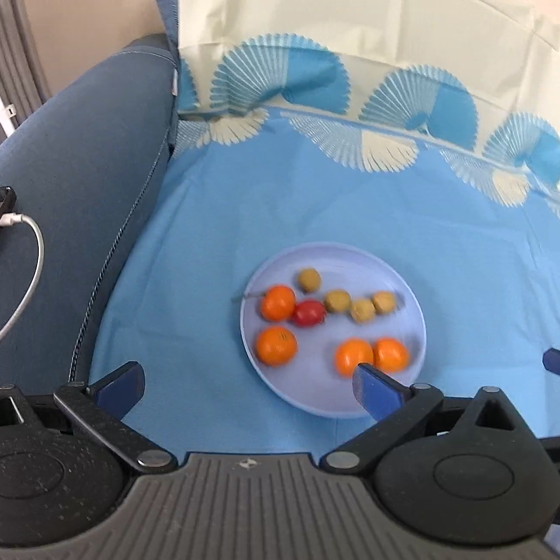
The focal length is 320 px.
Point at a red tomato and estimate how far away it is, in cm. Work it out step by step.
Location: (308, 313)
Endpoints: (293, 313), (326, 313)
Size in pixels = 326 - 293 = 33 px
Actual size ≈ 3.4 cm
Distance from the camera = focal length × actual size / size in pixels = 320 × 3.4 / 33 = 33.0 cm
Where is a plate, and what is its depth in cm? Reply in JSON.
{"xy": [308, 381], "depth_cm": 29.2}
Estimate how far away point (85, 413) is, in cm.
7.4
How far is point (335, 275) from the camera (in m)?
0.356
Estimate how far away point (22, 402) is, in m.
0.073
